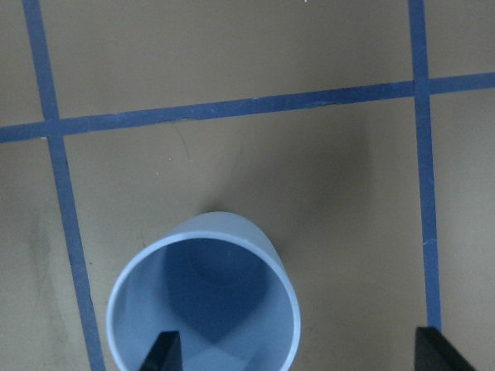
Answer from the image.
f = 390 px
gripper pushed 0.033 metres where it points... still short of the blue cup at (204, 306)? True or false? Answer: true
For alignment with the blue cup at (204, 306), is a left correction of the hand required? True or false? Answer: true
